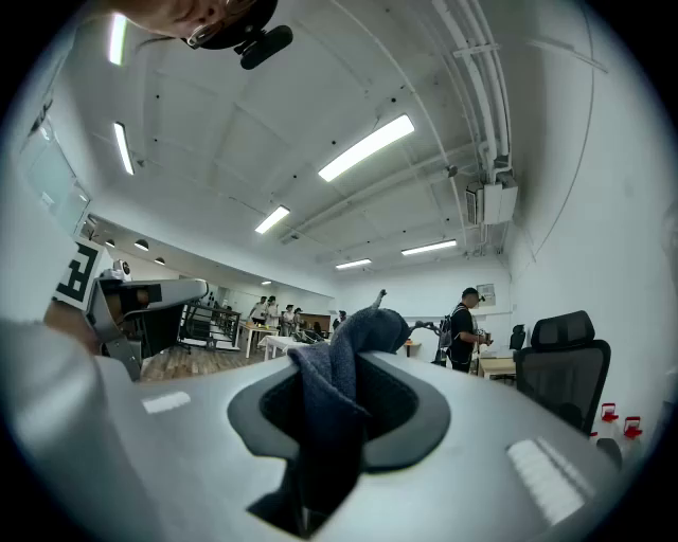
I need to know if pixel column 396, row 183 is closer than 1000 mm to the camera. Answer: no
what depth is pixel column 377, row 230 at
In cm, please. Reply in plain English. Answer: Pixel column 377, row 230 lies at roughly 390.2 cm from the camera.
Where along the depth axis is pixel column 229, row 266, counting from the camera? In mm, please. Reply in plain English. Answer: Seen from the camera, pixel column 229, row 266 lies at a depth of 3691 mm.
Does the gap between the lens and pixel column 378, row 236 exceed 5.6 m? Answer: no
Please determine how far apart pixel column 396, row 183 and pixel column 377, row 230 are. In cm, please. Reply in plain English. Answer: The vector from pixel column 396, row 183 to pixel column 377, row 230 has a length of 145.8 cm.
